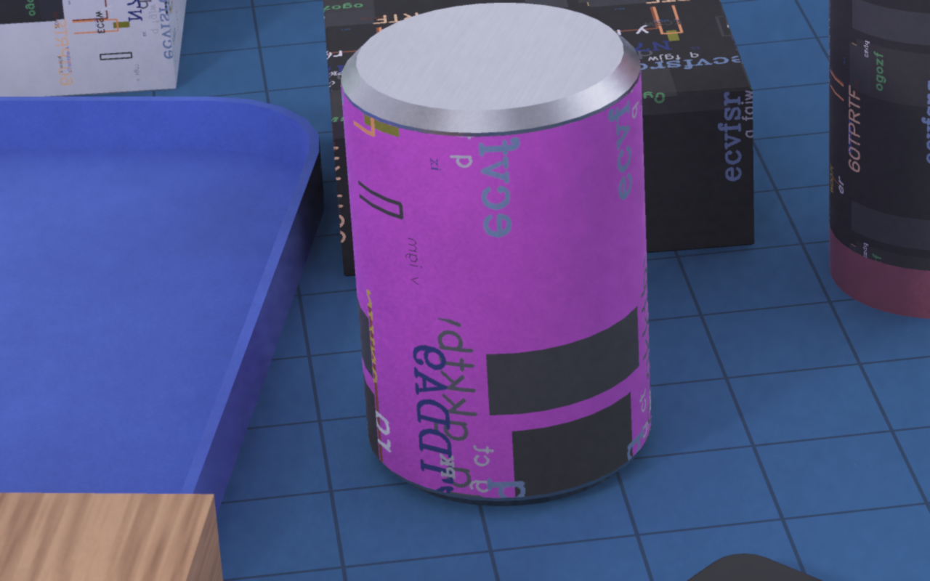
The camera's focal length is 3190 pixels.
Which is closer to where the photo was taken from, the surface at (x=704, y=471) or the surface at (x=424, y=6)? The surface at (x=704, y=471)
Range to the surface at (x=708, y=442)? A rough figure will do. 0.83 meters
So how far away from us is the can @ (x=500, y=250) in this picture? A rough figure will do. 0.77 meters
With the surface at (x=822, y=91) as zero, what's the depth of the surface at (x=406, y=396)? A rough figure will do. -0.22 meters
